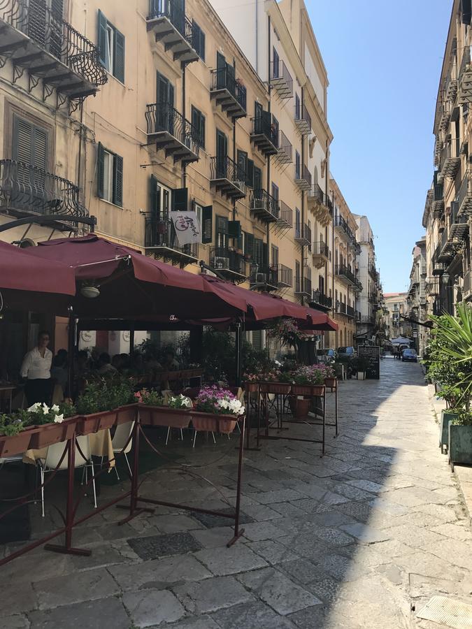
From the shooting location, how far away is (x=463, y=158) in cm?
2142

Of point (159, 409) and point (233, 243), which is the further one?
point (233, 243)

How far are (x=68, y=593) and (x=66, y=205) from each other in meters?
7.91

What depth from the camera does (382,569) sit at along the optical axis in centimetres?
350

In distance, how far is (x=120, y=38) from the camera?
11.8 m

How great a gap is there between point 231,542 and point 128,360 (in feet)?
22.1

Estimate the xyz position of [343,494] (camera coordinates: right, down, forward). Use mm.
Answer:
(1154, 1930, 5219)

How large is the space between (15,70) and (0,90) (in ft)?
2.14

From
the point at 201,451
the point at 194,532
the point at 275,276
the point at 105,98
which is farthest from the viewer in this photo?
the point at 275,276

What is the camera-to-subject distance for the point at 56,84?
9625 mm

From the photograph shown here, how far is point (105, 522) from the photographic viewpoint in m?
4.19

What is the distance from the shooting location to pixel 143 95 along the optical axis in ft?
41.9

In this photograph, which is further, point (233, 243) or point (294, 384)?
point (233, 243)

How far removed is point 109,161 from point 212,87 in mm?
7111

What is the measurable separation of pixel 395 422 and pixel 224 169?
35.7 feet

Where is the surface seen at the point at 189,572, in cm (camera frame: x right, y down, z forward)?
(-32, 177, 333)

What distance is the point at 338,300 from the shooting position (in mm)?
41375

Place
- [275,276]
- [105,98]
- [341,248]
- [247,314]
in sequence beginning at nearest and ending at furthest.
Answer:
[247,314] → [105,98] → [275,276] → [341,248]

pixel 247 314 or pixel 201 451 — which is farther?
pixel 247 314

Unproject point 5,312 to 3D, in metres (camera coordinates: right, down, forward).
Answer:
(-4.04, -0.04, 8.55)

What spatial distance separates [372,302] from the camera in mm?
73938

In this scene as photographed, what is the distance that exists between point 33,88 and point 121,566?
8.97m

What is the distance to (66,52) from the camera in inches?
372
